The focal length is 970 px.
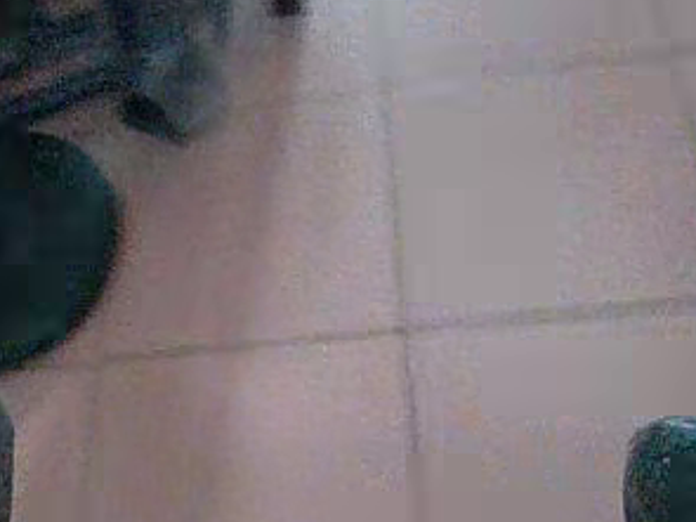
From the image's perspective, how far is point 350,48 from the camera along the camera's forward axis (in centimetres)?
110.2

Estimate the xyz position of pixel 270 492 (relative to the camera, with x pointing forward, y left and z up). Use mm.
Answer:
(840, 69, -206)

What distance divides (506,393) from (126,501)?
35.7cm

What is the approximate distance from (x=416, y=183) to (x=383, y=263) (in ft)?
0.317

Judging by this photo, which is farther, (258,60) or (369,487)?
(258,60)

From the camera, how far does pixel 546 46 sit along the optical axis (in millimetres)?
1060

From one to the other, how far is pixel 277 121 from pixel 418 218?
0.204 m

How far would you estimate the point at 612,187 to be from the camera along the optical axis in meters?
0.960

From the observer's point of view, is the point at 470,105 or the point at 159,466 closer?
the point at 159,466

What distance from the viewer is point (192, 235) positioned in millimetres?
992

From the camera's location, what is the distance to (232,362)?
0.910m

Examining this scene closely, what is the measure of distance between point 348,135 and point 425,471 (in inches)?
14.81

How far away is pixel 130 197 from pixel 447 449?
0.437 m

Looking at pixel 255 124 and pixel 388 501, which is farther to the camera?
pixel 255 124

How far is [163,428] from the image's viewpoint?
0.882 m

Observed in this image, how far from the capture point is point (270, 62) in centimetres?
111.0

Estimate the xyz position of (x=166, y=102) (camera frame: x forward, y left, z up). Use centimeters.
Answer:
(103.3, 19.3, 16.6)

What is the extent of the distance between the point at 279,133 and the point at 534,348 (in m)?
0.363

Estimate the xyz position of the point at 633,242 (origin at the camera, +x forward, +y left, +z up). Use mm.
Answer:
(929, -264, 15)

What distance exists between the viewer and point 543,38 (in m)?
1.066

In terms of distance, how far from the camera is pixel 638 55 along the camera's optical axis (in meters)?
1.036
